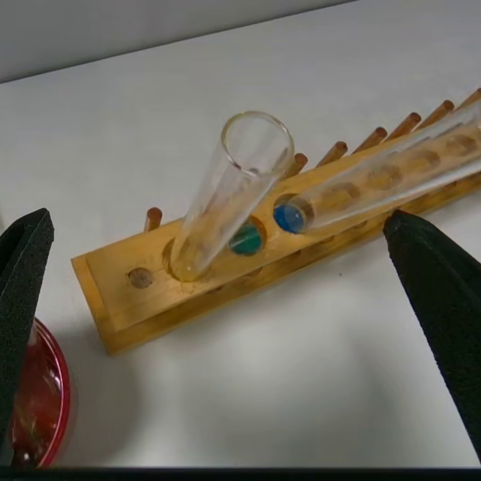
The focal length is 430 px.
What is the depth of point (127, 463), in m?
0.233
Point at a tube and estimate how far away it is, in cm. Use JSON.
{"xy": [477, 139], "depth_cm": 24.5}
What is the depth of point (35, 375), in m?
0.182
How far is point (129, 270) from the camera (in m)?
0.186
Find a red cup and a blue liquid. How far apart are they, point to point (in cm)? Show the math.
Red cup: pixel (43, 383), depth ~ 18.1 cm
Blue liquid: pixel (290, 219), depth ~ 20.7 cm
Difference across the image ~ 13.0 cm
Depth difference = 20.7 - 18.1 = 2.6 cm
Distance = sqrt(difference across the image**2 + depth difference**2) = sqrt(13.0**2 + 2.6**2) = 13.3 cm
